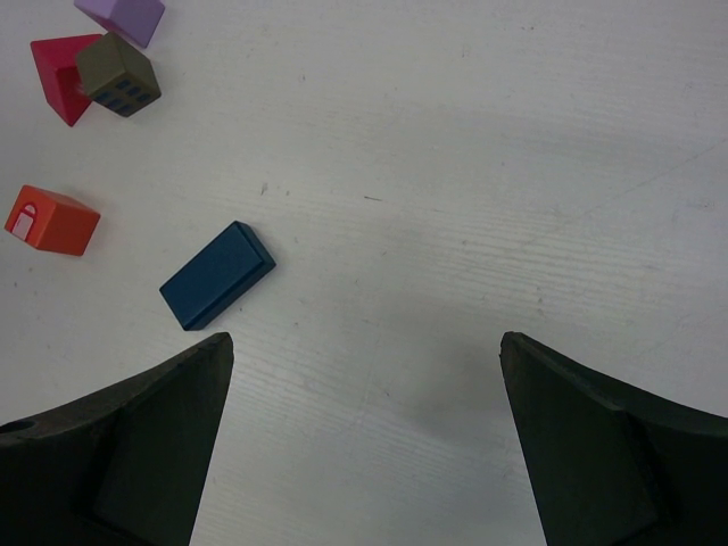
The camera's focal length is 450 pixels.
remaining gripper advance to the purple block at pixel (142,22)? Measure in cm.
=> Something like 20.7 centimeters.
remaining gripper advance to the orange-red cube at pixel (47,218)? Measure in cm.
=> Something like 10.1 centimeters.
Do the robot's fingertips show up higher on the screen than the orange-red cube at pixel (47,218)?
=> No.
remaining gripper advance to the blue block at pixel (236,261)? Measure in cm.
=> Something like 7.2 centimeters.
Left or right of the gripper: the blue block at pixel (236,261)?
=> Left.
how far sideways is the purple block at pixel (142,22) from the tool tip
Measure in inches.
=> Around 5.4 inches left.
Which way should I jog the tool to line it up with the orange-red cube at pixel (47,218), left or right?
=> Easy: left.
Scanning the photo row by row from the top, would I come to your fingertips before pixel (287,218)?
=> No.
